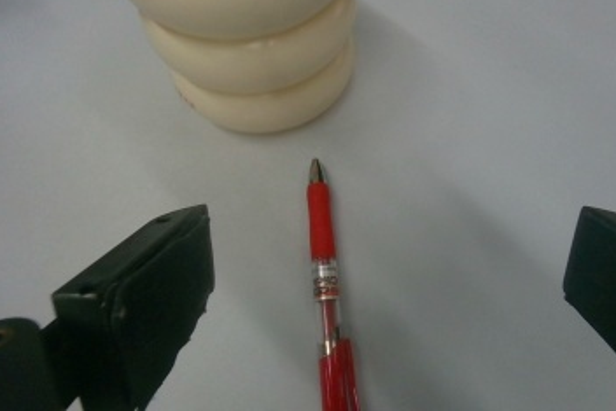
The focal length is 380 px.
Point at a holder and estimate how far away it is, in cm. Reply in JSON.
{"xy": [249, 51], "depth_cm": 15.7}
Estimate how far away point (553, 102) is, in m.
0.23
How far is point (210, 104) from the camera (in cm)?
18.9
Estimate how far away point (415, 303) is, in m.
0.18
